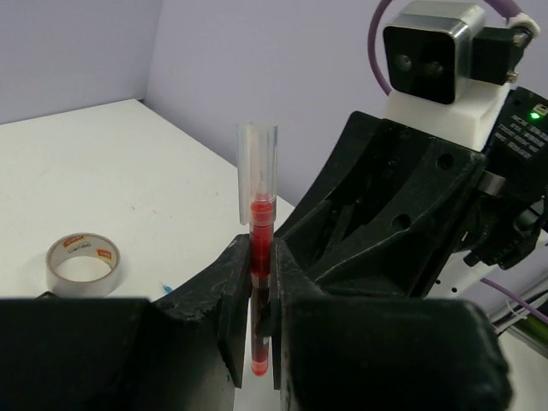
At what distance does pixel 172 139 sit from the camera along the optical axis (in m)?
0.793

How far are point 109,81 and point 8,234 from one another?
0.443m

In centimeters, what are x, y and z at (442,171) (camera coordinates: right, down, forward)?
(7.6, -1.7, 15.2)

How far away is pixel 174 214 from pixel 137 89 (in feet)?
1.407

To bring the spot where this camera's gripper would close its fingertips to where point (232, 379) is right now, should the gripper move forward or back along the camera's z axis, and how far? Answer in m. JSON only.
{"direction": "back", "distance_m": 0.080}

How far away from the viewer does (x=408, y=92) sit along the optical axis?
0.582 feet

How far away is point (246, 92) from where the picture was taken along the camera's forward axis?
762 mm

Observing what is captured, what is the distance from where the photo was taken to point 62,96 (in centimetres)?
68.0

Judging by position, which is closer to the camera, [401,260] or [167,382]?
[167,382]

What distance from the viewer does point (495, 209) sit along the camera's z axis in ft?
0.797

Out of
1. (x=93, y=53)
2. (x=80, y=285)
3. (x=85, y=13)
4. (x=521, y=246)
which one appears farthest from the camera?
(x=93, y=53)

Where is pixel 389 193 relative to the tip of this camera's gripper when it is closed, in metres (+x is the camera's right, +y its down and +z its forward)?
(0.068, -0.024, 0.030)

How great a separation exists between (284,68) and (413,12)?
0.576 metres

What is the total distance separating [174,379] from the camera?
42mm

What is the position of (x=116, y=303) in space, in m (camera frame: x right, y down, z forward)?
(-0.016, 0.010, 0.034)

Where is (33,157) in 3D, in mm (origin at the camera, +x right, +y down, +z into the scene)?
(-420, -90, 581)

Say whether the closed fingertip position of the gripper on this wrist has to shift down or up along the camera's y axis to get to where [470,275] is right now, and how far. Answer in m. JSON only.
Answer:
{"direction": "down", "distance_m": 0.071}

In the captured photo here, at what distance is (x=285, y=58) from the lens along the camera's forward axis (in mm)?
692

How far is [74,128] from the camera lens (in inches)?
26.83

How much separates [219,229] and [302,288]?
0.554 m

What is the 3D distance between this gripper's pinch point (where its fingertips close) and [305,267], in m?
0.044

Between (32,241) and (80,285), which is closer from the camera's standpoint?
(80,285)

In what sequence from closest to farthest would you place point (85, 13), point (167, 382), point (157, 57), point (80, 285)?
point (167, 382) < point (80, 285) < point (85, 13) < point (157, 57)

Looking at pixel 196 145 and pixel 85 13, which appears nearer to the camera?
pixel 85 13

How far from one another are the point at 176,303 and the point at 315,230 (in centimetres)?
11.1

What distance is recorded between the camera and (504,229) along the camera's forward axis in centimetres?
25.4

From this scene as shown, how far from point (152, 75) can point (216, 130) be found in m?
0.220
